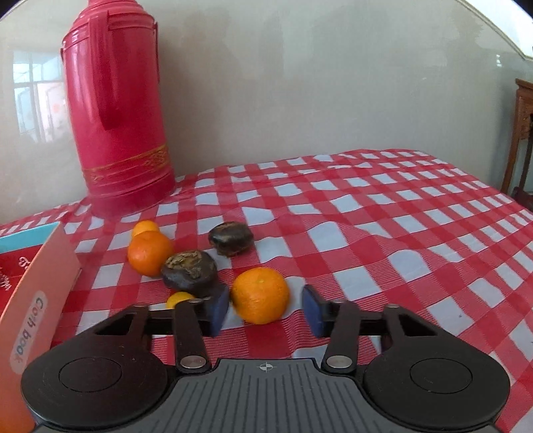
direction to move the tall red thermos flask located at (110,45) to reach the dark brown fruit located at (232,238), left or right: right
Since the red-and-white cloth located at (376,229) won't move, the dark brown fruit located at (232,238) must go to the right in the image to meet it.
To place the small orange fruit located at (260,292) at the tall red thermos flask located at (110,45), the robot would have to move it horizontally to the left in the image.
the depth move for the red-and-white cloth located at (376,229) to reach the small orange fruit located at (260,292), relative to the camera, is closer
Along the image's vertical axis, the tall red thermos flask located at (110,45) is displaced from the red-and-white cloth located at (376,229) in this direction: up.
